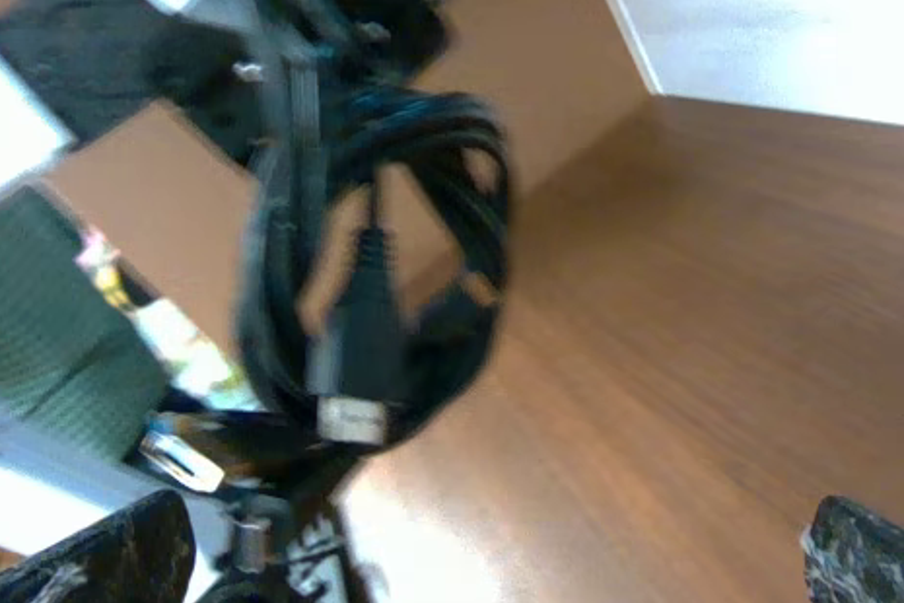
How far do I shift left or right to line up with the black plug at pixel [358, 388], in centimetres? left: 3.5 cm
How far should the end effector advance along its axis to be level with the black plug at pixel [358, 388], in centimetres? approximately 5.9 cm
